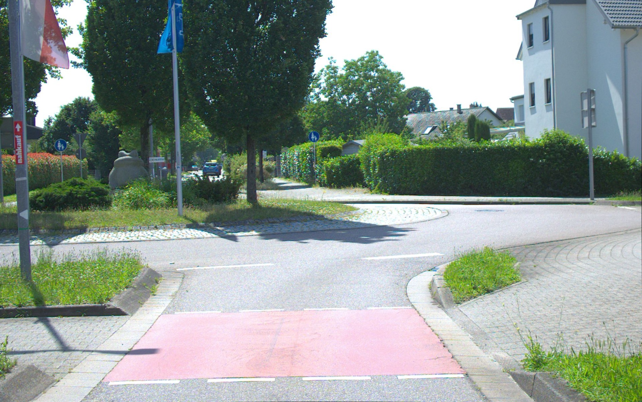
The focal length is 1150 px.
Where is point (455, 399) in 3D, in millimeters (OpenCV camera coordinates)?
(916, 1348, 7672)

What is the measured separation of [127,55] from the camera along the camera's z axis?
33849mm

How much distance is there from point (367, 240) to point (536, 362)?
527 inches

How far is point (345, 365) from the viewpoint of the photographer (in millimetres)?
9191

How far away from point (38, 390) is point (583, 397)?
3653 mm

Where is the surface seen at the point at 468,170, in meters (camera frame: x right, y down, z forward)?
(5.89, -1.05, 45.21)

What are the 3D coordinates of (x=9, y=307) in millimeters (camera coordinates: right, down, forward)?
(-3368, 1188, 12482)

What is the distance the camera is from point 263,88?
27.4 metres

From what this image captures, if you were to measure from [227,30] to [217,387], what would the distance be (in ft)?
65.3

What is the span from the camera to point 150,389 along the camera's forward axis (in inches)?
321

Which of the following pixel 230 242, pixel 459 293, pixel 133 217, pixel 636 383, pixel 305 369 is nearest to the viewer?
pixel 636 383

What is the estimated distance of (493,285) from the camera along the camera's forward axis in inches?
525

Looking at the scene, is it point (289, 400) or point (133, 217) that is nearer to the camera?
point (289, 400)

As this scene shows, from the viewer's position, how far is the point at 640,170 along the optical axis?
4316 cm

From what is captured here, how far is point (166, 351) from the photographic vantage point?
10.0 m

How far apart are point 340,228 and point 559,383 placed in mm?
16881

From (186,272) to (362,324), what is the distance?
6312 millimetres

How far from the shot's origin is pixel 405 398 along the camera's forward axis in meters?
7.74

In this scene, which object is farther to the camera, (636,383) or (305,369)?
(305,369)

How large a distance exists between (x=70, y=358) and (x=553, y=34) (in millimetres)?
45729

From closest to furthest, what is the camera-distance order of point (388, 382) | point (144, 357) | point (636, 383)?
point (636, 383)
point (388, 382)
point (144, 357)

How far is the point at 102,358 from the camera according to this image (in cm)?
957

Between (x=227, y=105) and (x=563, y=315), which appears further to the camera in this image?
(x=227, y=105)
